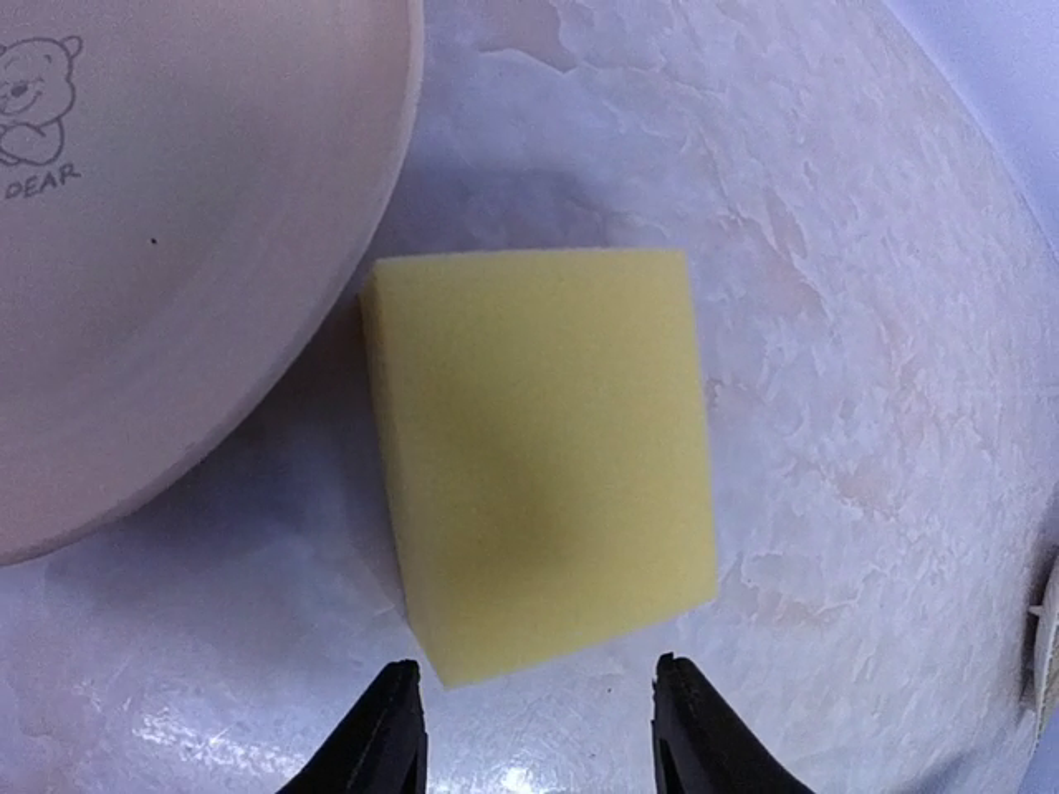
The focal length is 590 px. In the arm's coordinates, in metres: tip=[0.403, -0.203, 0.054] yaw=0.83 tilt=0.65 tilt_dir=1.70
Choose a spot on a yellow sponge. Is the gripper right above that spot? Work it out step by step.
Yellow sponge: at (538, 384)
Spot straight below the gripper: (508, 660)
Offset right in the picture ~ 0.007 m
Offset up in the picture ~ 0.054 m
Picture right, in the arm's axes = (cos(yaw), sin(yaw)) = (cos(0.83), sin(0.83)) = (0.675, 0.738)
Picture up, in the arm's axes = (-sin(yaw), cos(yaw)) = (-0.738, 0.675)
Move = offset right * picture right + offset up * picture up = 0.007 * (0.675, 0.738) + 0.054 * (-0.738, 0.675) = (-0.035, 0.042) m
New position = tip + move = (0.403, -0.203) + (-0.035, 0.042) = (0.368, -0.161) m
Distance to move = sqrt((-0.035)**2 + 0.042**2) = 0.055 m
Lined up (within 0.02 m)? 0.055 >= 0.02, so no
